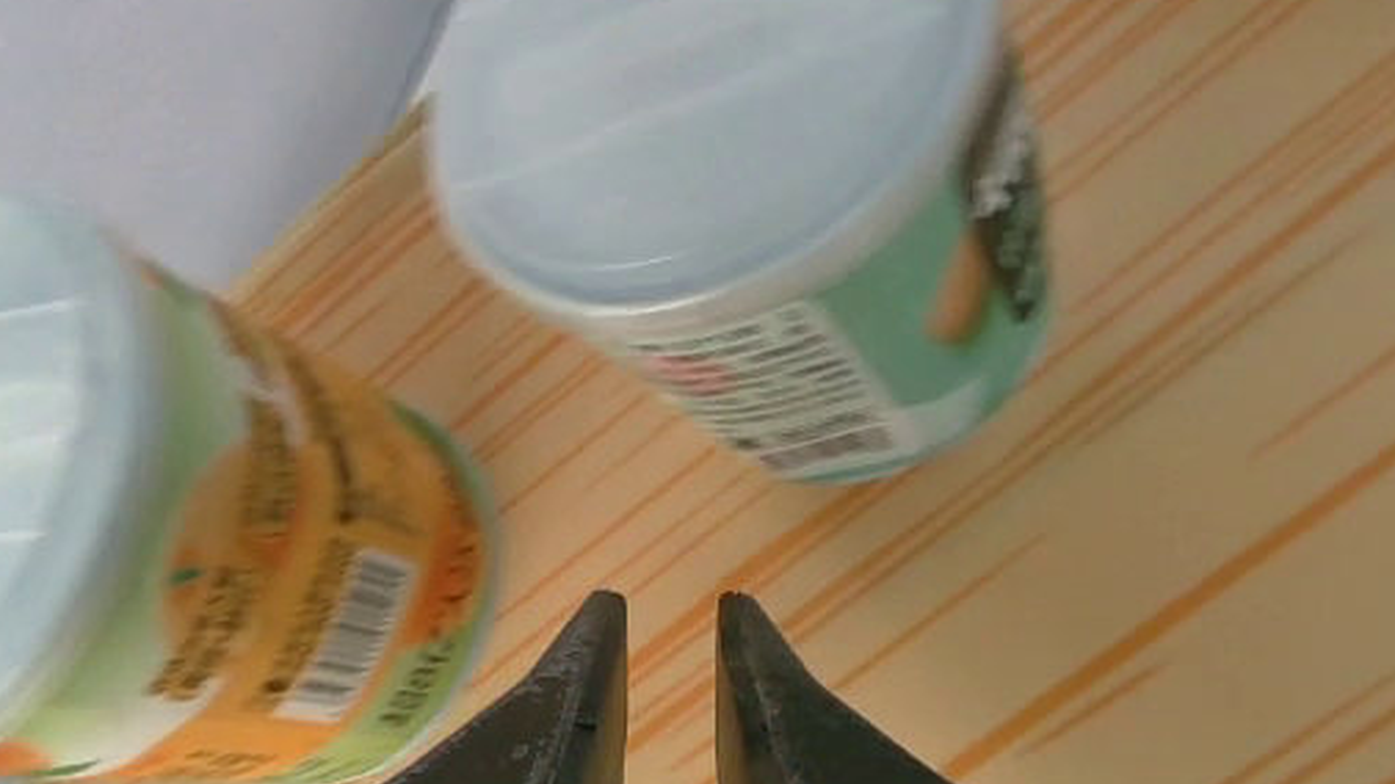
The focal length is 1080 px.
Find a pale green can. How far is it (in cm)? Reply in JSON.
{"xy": [755, 131], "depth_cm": 10.9}
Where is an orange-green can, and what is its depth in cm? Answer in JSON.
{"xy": [92, 517], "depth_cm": 11.5}
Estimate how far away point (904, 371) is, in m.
0.14
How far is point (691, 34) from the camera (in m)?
0.12
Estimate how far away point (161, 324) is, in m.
0.13
